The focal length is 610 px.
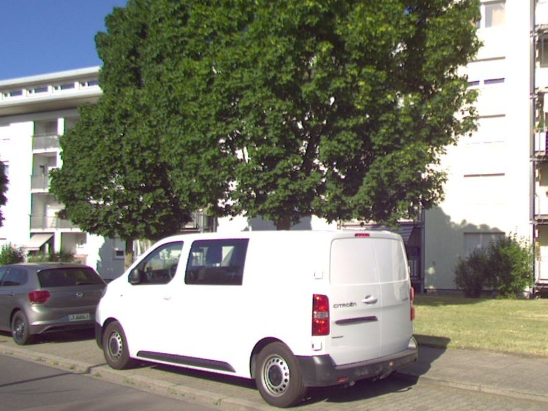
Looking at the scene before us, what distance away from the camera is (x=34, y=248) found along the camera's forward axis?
144ft

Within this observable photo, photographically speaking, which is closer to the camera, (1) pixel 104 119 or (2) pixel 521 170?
(1) pixel 104 119

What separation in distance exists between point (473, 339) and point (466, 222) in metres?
20.1

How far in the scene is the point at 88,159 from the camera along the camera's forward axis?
23.2m

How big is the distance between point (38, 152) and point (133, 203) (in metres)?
25.6

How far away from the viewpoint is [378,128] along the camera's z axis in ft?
48.5

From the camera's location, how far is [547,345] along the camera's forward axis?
8762mm

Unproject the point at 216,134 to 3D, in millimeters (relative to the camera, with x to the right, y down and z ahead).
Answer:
(-1226, -1527, 13919)

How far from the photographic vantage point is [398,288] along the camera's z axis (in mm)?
6883

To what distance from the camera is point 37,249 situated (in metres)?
43.8

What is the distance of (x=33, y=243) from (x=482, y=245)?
102 feet

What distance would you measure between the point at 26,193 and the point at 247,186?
3565 centimetres

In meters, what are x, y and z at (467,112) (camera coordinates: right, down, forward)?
(4.92, -2.30, 15.19)

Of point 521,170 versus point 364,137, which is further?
point 521,170

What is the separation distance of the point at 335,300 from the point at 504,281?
17951 millimetres

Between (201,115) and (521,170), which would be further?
(521,170)

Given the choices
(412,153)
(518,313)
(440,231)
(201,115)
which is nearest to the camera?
(412,153)

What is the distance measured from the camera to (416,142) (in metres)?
13.4

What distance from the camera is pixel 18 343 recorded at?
37.2ft

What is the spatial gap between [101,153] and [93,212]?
2241mm

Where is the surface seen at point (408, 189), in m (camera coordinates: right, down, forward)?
(3.26, -0.37, 14.59)

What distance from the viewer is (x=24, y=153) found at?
46.5 metres

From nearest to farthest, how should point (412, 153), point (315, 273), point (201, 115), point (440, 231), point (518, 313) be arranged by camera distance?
point (315, 273) → point (412, 153) → point (201, 115) → point (518, 313) → point (440, 231)
